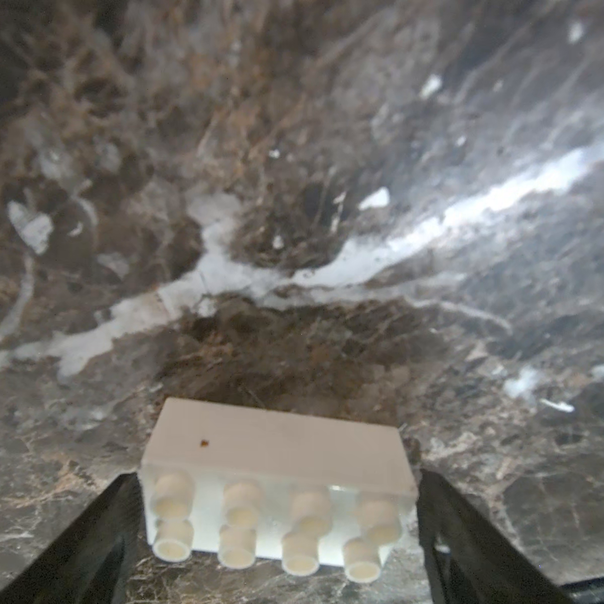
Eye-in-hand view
**what in-plane offset gets the end effector aligned with the white lego brick @ (270, 450) in the wrist cam view
Report lengths in cm. No need to be exact. Number only. Count right and down as positive.**
(+0, -2)

